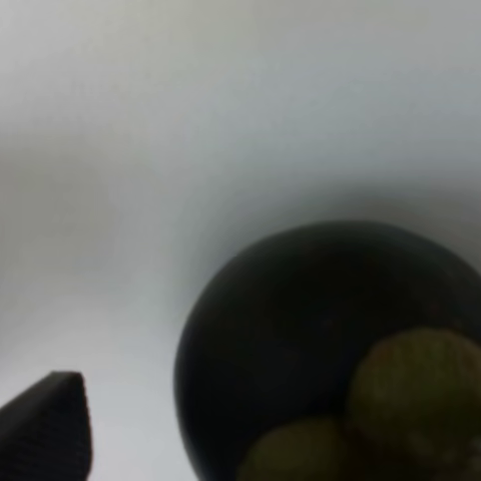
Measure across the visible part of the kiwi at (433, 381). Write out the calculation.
Real span ≈ 1.8 cm
Endpoints: (407, 455), (451, 332)
Span in the image = √((451 - 407)² + (455 - 332)²) = 131 px
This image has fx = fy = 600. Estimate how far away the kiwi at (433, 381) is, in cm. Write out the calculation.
Depth = focal length · real span / span in the image = 600 · 1.8 / 131 = 8.2 cm
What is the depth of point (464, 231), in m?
0.130
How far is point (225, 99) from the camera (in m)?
0.131
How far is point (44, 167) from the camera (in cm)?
14.3
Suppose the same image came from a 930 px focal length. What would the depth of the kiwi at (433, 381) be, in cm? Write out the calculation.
Depth = focal length · real span / span in the image = 930 · 1.8 / 131 = 12.8 cm
